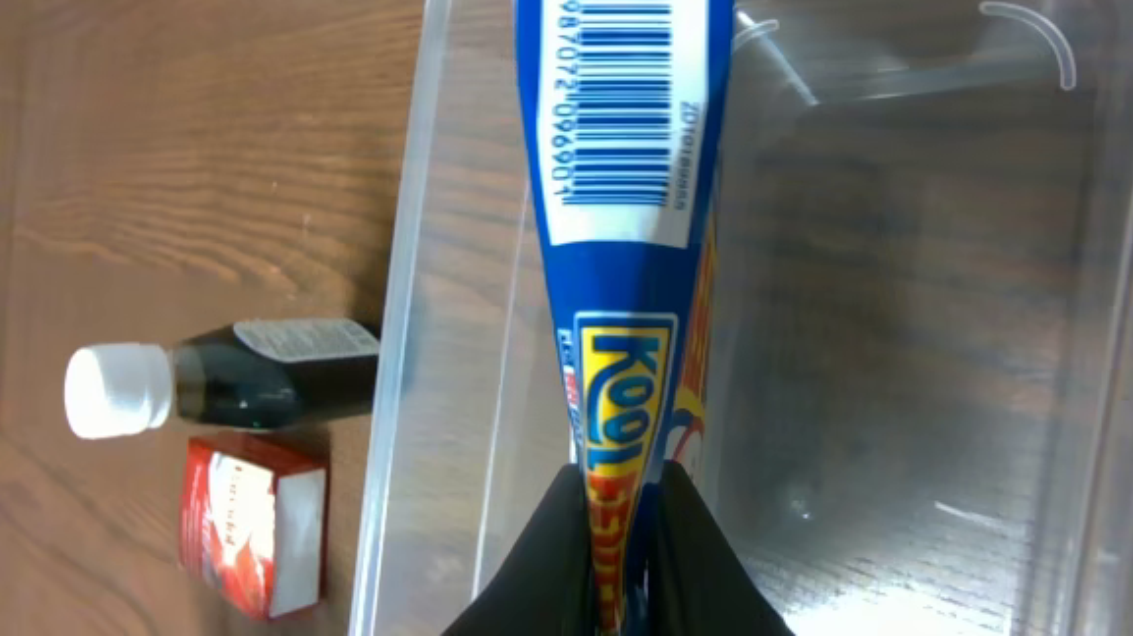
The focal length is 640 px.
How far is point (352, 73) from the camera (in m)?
0.311
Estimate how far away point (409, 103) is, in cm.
28.7
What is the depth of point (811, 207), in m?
0.186
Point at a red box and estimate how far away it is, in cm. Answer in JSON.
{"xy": [258, 487], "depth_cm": 29.0}
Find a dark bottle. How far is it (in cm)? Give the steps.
Position in the image: (262, 373)
Endpoints: (219, 330), (224, 424)
Span in pixels = √((224 - 219)² + (424 - 330)²) = 94 px
Physical span ≈ 3.4 cm
Distance = focal length · physical span / span in pixels = 640 · 3.4 / 94 = 23.1 cm
